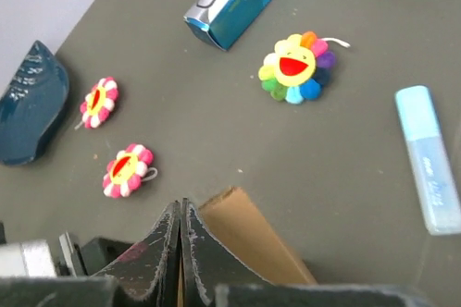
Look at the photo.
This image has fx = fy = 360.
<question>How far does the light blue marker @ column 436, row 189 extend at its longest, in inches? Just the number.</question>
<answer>4.6</answer>
